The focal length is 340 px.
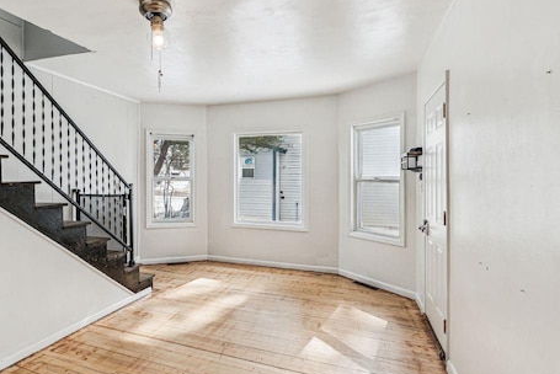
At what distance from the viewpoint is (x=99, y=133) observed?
14.7 ft

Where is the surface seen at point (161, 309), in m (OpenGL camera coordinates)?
(-1.28, -1.31, -3.50)

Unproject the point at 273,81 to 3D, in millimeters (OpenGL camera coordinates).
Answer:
(-108, 1307, -4265)

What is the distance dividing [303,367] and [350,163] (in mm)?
2894

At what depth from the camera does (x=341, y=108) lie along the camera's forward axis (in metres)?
4.96

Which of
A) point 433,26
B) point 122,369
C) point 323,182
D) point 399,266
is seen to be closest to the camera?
point 122,369

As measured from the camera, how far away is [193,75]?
391 cm

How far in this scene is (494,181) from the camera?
177cm

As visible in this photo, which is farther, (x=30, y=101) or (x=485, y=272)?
(x=30, y=101)

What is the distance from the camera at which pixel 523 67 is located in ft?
4.86

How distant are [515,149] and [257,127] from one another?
408 centimetres

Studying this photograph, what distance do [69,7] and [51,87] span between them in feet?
6.46

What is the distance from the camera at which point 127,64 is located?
11.4 feet

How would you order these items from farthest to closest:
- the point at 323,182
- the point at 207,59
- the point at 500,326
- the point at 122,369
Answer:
the point at 323,182, the point at 207,59, the point at 122,369, the point at 500,326

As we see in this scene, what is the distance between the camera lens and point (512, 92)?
5.19 feet

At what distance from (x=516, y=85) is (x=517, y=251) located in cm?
68

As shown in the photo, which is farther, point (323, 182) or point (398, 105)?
point (323, 182)

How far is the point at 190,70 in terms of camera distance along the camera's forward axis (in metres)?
3.73

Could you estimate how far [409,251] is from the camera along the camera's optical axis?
414 centimetres

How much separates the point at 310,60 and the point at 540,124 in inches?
99.2

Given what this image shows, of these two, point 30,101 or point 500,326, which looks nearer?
point 500,326

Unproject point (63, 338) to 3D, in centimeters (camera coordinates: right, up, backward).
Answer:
(-189, -133, -272)

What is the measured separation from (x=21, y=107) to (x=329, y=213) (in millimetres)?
4156
